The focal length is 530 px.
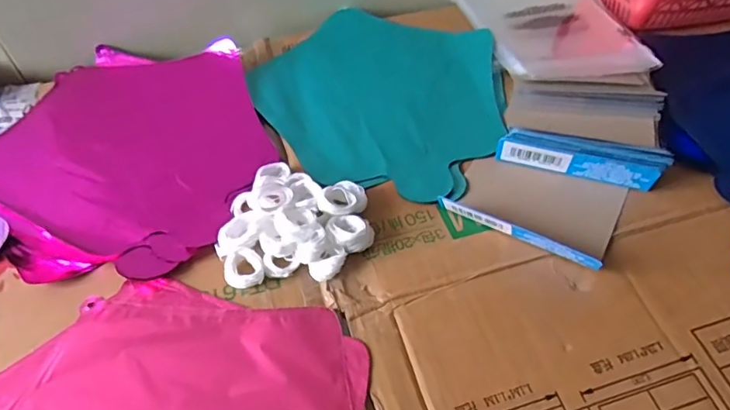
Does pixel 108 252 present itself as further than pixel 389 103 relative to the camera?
No

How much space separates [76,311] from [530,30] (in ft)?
1.561

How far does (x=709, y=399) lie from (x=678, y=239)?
4.40 inches

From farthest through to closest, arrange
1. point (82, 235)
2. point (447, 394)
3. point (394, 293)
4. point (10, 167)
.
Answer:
1. point (10, 167)
2. point (82, 235)
3. point (394, 293)
4. point (447, 394)

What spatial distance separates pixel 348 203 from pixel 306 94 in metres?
0.157

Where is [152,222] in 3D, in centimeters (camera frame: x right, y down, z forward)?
(-15.8, 1.3, 39.5)

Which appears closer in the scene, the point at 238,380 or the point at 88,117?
the point at 238,380

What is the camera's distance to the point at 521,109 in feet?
1.510

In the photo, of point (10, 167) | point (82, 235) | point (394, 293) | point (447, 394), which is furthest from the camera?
point (10, 167)

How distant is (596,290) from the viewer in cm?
34.4

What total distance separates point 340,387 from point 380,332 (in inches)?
1.69

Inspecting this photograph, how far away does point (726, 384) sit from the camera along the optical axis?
30.5 centimetres

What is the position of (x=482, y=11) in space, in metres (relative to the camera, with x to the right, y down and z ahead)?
(0.127, -0.209, 0.575)

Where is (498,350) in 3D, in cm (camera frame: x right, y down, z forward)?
(8.2, 9.0, 32.1)

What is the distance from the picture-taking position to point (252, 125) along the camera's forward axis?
1.494ft

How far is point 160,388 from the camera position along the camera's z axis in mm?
309

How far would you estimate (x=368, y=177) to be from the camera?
412 mm

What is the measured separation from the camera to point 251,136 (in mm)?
449

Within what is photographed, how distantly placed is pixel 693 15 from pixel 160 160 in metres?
0.530

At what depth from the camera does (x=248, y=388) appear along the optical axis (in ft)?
1.007

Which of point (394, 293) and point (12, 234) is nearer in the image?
point (394, 293)

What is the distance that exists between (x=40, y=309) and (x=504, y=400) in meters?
0.303

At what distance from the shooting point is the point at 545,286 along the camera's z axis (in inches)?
13.66
